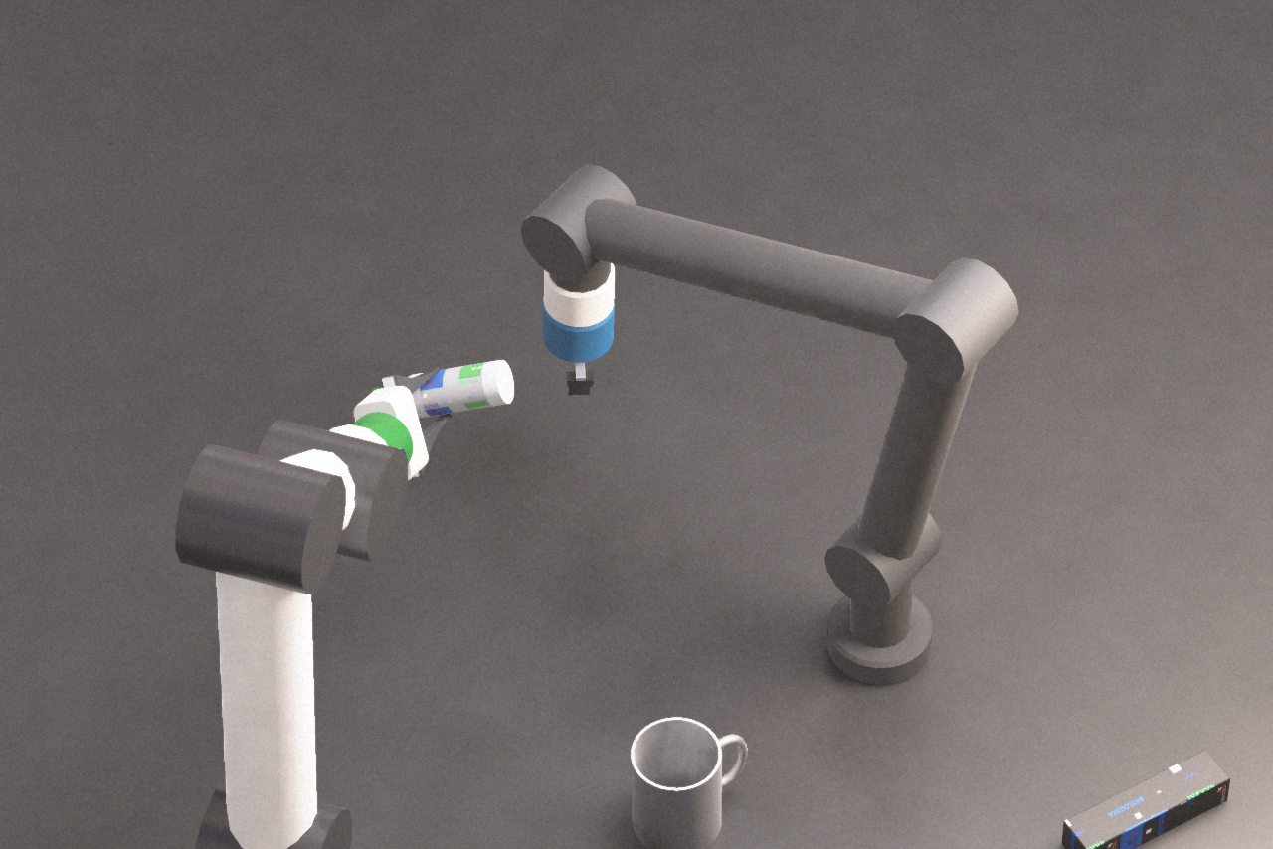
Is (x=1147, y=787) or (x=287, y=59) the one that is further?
(x=287, y=59)

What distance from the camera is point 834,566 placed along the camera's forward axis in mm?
4531

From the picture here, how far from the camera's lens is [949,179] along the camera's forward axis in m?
5.081

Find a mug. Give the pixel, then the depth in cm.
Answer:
[679,783], 454.0 cm

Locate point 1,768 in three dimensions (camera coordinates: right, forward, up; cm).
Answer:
(-63.5, 457.0, -34.5)

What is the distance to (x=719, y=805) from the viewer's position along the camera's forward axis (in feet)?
14.680

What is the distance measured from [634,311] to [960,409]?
0.731 m

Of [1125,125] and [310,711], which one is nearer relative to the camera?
[310,711]

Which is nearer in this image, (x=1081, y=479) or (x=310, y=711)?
(x=310, y=711)

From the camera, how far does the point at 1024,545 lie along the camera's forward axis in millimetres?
4739

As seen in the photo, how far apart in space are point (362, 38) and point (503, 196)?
0.302 m

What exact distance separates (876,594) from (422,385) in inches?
19.48

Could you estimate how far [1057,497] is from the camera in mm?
4781

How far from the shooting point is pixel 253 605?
4.016 meters

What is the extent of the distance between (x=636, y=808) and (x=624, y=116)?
3.257 feet

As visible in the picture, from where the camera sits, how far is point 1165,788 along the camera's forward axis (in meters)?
4.487

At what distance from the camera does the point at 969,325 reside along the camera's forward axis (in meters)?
4.173

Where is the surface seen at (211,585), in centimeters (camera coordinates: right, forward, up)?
(-43.9, 471.9, -16.6)
